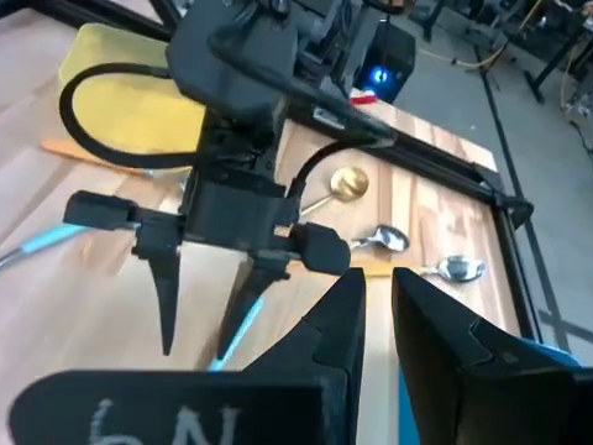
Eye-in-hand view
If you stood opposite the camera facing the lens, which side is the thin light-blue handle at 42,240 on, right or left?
right
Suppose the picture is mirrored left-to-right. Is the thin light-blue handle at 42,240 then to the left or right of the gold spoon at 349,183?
right
